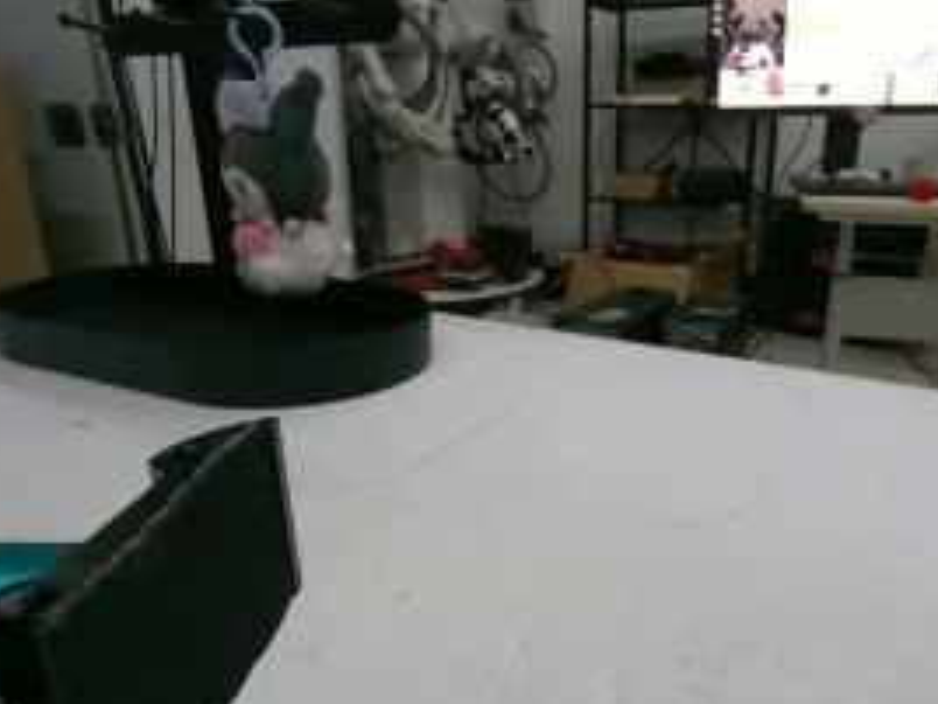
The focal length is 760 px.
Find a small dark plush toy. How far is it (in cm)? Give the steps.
Location: (278, 176)
Endpoints: (269, 110), (288, 291)
Apparent span = √((288 - 269)² + (291 - 110)²) = 182 px
True span ≈ 10.1 cm
Depth = focal length · true span / apparent span = 760 · 10.1 / 182 = 42.2 cm
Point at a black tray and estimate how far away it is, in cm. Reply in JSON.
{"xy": [145, 352], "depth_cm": 37.7}
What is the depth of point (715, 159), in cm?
316.9
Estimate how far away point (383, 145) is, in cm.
290.2
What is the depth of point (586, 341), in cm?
48.1
